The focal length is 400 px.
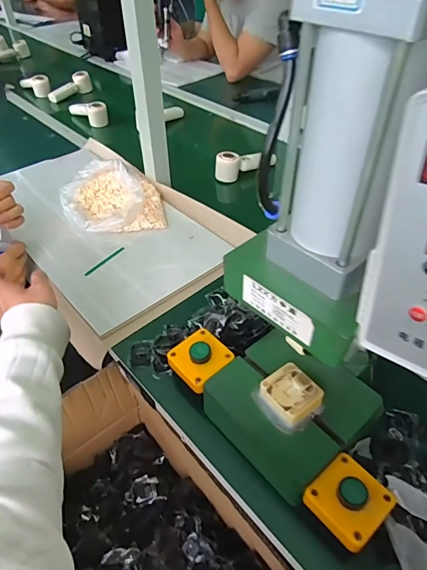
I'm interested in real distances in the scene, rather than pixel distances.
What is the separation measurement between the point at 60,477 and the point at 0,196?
0.476 meters

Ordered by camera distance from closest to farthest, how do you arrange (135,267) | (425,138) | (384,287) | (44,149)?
1. (425,138)
2. (384,287)
3. (135,267)
4. (44,149)

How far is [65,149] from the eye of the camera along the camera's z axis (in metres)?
1.098

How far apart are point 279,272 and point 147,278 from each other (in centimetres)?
42.2

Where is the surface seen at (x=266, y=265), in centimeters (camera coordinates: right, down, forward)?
(4.3, -1.5, 32.0)

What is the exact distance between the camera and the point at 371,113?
0.713 ft

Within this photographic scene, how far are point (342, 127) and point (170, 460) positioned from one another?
0.666 m

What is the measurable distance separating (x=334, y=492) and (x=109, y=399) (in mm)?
389

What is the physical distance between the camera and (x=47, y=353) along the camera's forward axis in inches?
16.78

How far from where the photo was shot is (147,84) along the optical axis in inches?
29.03

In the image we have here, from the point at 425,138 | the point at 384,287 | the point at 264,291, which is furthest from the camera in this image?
the point at 264,291

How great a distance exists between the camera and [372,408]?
1.577 feet

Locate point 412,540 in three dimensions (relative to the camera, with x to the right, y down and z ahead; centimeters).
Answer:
(20.1, 25.8, 40.3)

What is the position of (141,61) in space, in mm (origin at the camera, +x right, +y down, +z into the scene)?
(-127, -396, 708)

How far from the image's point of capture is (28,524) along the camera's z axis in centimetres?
30.5

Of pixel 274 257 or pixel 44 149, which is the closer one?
pixel 274 257

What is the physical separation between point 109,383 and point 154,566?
10.32 inches

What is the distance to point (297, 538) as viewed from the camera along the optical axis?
430 mm

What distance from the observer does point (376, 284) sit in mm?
237

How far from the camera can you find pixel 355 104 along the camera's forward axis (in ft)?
0.730

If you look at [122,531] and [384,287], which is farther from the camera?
[122,531]

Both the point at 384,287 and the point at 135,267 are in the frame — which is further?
the point at 135,267

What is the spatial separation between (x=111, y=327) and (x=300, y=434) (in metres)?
0.337
